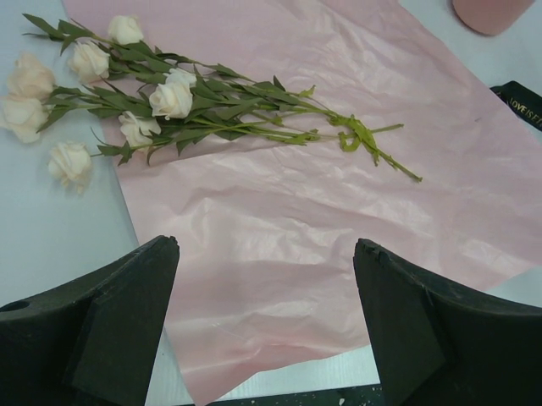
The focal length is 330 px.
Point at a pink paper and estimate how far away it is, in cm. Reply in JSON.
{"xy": [268, 217], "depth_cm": 37.0}
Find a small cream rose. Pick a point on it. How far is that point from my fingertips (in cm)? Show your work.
Where the fingertips would meet: pixel (264, 245), depth ≈ 14.9 cm
Small cream rose: pixel (30, 80), depth ≈ 32.9 cm
Ahead = object depth - fingertip depth = 32.9 - 14.9 = 18.0 cm
Right of the fingertips ≈ -23.8 cm
Down from the fingertips ≈ -14.3 cm
Distance = sqrt(ahead^2 + right^2 + down^2) = sqrt(18.0^2 + (-23.8)^2 + (-14.3)^2) = 33.1 cm
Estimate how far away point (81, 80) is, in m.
0.368
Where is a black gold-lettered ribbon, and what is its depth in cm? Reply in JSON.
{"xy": [523, 101], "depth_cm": 54.3}
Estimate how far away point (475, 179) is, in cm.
46.3
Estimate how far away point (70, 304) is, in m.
0.074
